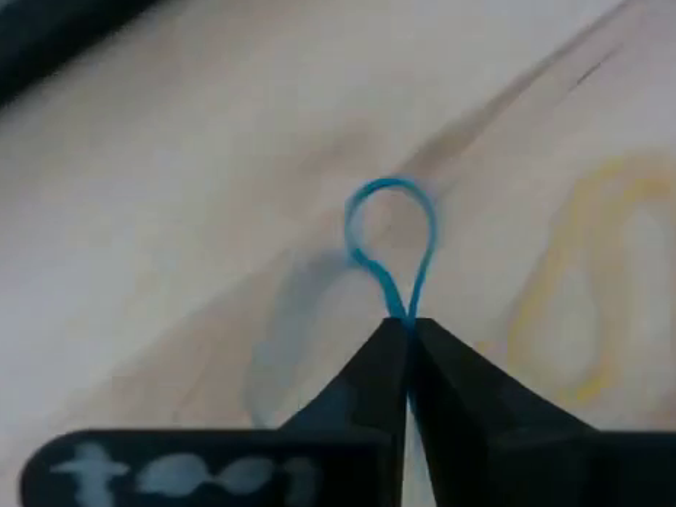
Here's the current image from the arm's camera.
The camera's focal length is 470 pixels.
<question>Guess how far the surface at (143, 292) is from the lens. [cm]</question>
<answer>16</answer>
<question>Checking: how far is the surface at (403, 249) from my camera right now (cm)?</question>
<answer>15</answer>
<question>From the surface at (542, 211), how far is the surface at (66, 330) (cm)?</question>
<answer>16</answer>
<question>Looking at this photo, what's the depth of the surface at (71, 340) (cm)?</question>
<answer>16</answer>
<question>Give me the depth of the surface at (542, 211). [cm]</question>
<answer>15</answer>
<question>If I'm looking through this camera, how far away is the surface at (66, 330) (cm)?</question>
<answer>16</answer>
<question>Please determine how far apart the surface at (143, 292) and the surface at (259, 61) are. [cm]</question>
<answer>9</answer>
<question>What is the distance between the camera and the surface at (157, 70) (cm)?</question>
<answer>17</answer>
